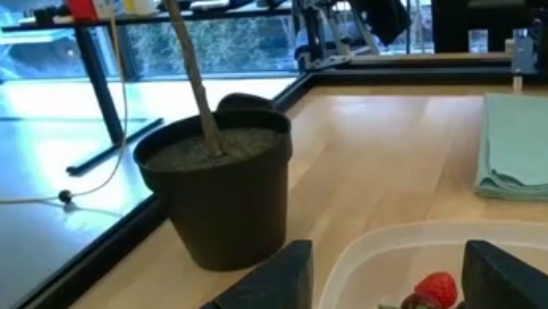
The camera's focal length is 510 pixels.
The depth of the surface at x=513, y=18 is 0.96 metres.
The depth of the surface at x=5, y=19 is 3.93 metres.
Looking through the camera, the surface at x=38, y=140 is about 3.26 metres away.
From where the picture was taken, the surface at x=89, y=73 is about 2.71 metres away.
